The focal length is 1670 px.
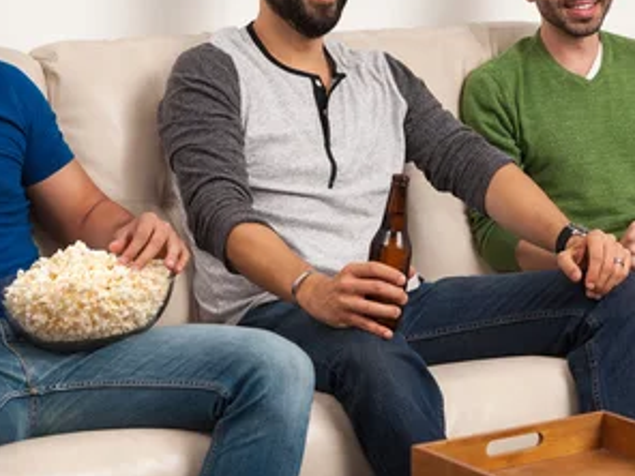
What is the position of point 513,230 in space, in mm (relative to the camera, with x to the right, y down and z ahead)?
(351, -13, 2985)

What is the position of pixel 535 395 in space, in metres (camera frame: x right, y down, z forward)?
(0.35, 0.26, 2.70)

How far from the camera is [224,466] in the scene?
2.34 m

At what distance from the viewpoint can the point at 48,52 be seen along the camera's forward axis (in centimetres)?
299

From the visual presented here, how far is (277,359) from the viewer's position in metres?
2.43

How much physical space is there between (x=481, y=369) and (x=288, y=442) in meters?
0.46

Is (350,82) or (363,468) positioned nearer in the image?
(363,468)

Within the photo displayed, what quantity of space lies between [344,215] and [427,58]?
0.51 meters

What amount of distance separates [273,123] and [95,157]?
0.32 meters

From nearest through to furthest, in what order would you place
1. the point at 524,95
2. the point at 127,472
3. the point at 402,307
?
the point at 127,472 < the point at 402,307 < the point at 524,95

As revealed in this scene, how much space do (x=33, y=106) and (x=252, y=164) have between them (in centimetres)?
39

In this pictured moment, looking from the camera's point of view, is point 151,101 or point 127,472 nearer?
point 127,472

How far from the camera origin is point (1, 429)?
2.33 meters

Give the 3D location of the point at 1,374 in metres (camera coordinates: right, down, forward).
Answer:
(-0.45, 0.20, 2.38)

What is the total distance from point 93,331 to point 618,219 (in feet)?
4.06

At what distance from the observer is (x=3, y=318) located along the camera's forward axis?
103 inches

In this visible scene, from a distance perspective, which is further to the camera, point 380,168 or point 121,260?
point 380,168

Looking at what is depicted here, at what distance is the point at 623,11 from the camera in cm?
394

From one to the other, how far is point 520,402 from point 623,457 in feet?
1.78

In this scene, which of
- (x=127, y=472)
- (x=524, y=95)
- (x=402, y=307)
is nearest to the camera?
(x=127, y=472)

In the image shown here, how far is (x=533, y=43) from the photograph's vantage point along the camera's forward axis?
3374 mm

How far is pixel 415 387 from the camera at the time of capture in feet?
8.24

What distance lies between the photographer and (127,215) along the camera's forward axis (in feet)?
9.03
